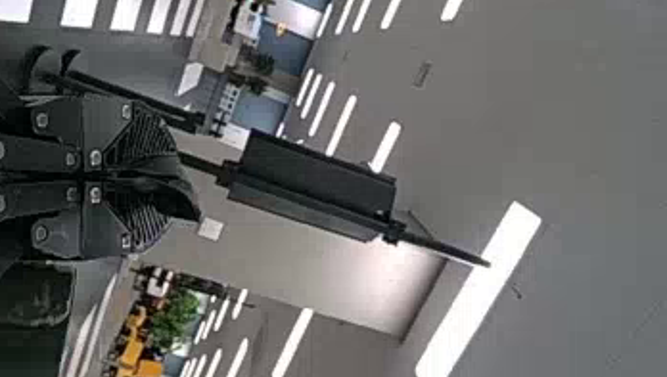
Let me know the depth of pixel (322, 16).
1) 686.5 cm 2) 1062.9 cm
2
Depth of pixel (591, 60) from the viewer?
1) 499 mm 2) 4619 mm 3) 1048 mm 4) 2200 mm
4
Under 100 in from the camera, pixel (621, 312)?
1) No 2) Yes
2
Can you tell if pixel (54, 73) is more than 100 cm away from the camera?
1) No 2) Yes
2
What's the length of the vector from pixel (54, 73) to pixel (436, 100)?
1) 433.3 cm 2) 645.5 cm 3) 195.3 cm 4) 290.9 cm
4
